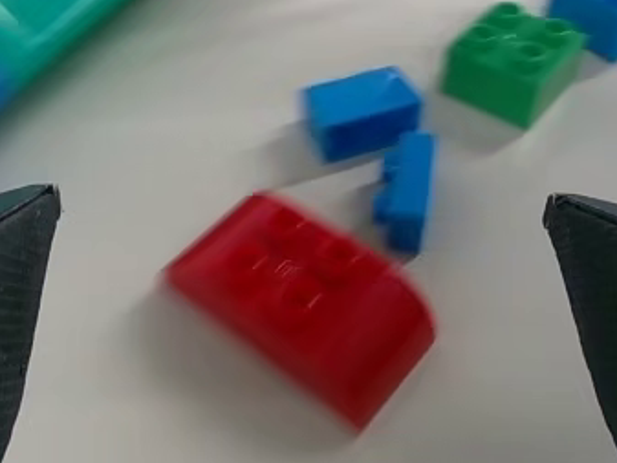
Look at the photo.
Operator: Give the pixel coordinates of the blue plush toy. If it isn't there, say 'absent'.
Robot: absent
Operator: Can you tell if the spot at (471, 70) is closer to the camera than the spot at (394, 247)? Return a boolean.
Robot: False
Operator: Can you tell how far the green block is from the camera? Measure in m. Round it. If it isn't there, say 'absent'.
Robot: 0.22 m.
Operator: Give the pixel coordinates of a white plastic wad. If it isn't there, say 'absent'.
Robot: absent
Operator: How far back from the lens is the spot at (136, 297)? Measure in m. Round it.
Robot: 0.18 m.
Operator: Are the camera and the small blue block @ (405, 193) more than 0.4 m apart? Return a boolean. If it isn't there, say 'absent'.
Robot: False
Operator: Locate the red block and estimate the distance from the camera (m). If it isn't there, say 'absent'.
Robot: (301, 304), 0.16 m
